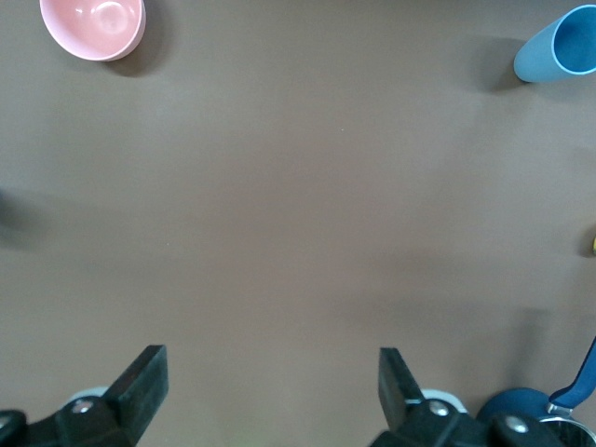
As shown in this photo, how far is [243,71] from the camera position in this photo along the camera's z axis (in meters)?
0.540

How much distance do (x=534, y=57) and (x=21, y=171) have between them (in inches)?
30.69

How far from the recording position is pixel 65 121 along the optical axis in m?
0.557

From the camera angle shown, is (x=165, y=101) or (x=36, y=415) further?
(x=36, y=415)

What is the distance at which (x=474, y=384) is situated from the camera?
633 mm

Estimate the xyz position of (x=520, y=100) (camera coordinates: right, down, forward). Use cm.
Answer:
(33.3, -18.9, 54.2)

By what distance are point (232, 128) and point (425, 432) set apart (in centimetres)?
52.3

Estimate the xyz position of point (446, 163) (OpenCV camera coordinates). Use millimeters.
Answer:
(228, -96, 561)

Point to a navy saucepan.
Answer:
[521,410]

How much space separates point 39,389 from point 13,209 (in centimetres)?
33.2

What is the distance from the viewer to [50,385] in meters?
0.647

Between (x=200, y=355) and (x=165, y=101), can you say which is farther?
(x=200, y=355)

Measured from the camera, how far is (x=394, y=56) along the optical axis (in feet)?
1.748

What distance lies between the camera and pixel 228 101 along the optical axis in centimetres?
54.8

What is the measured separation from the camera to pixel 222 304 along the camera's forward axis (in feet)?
2.008

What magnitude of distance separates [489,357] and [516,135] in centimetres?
37.6

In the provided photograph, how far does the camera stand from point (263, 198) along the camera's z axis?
576mm

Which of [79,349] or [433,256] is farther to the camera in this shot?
[79,349]
